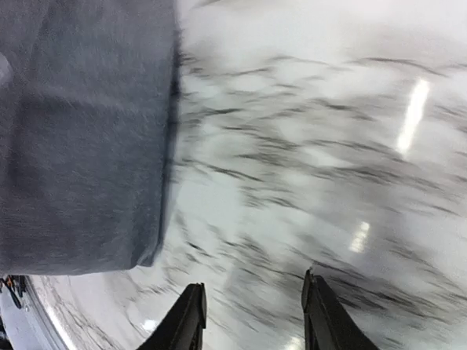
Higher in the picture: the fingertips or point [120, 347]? the fingertips
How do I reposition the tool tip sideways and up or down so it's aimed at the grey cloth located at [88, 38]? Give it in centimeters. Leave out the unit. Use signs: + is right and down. [-7.3, -9.3]
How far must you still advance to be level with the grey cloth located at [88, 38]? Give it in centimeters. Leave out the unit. 5.4
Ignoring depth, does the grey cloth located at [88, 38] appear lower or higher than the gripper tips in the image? higher
